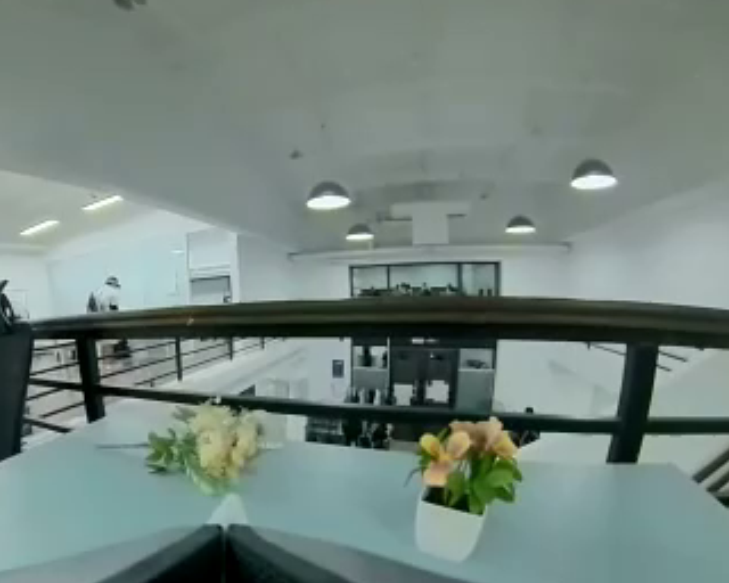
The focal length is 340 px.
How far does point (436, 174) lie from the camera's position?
5.647 m

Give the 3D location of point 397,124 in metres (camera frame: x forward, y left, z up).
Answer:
(4.367, -0.486, 2.055)

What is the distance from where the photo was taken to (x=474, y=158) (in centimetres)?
522.7

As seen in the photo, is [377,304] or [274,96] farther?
[274,96]

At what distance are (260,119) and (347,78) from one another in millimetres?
1100

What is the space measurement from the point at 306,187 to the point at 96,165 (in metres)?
3.648

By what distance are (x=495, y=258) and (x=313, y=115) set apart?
13.678ft

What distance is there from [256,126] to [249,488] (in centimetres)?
435.4

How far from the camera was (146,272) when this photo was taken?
4952 mm

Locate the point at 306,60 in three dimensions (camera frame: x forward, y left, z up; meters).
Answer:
(3.118, 0.400, 2.228)

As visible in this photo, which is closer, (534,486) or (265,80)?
(534,486)

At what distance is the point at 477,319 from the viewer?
0.647 m

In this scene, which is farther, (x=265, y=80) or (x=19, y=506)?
(x=265, y=80)

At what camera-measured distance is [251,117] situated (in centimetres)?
376.5

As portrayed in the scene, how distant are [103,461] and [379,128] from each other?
15.414 ft

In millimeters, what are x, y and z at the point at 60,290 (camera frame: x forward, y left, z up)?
(4587, 5315, 273)

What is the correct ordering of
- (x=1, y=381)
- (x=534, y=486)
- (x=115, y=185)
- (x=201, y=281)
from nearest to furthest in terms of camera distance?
(x=534, y=486), (x=1, y=381), (x=115, y=185), (x=201, y=281)

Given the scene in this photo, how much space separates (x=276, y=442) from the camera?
1.838 ft

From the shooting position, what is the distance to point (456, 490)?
1.013ft

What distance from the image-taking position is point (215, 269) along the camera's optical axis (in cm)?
528.0

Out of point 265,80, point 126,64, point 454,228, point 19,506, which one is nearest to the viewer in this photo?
point 19,506

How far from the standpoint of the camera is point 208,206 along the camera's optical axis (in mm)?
4175

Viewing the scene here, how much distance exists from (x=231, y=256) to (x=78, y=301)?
2.932 m
